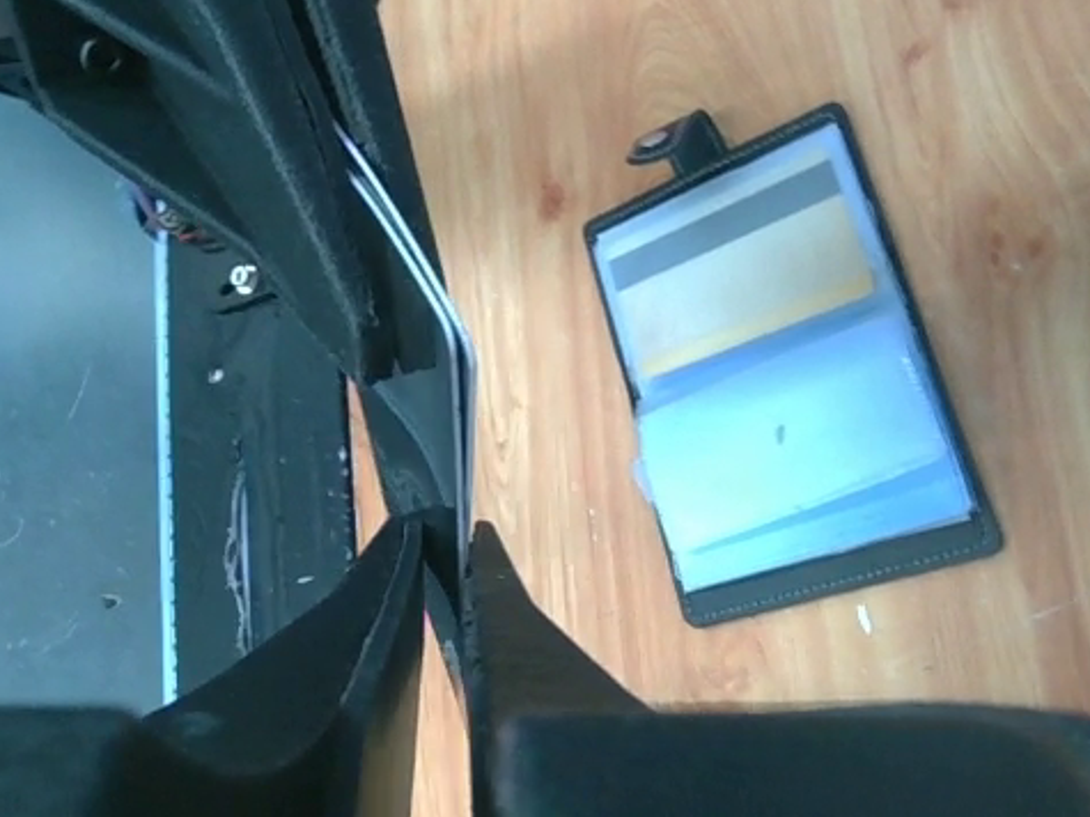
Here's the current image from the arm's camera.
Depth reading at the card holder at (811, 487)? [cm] From the lens, the card holder at (811, 487) is about 30.8 cm away.
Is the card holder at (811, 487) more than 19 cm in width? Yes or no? No.
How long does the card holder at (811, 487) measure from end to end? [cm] A ruler laid along the card holder at (811, 487) would read about 17.3 cm.
